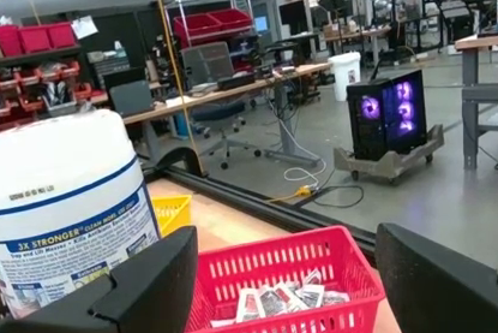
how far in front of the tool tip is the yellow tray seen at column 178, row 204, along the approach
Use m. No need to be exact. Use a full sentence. The along-axis distance from the fingertips to the yellow tray seen at column 178, row 204 works out to 0.39 m.
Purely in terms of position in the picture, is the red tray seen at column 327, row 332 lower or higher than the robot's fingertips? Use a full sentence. The red tray seen at column 327, row 332 is lower in the picture.
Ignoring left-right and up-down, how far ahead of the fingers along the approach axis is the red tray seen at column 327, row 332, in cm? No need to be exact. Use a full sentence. The gripper's remaining advance to be level with the red tray seen at column 327, row 332 is 13 cm.
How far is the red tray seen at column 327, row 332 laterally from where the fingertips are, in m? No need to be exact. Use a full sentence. Relative to the jaws, the side-to-side position of the red tray seen at column 327, row 332 is 0.05 m to the right.
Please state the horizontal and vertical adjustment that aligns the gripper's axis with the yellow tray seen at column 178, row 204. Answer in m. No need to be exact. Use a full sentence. The in-plane displacement from the gripper axis to the yellow tray seen at column 178, row 204 amounts to 0.10 m to the left and 0.17 m down.
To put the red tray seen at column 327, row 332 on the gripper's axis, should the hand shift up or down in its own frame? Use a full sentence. For pointing at the red tray seen at column 327, row 332, the required vertical shift in the tool frame is down.
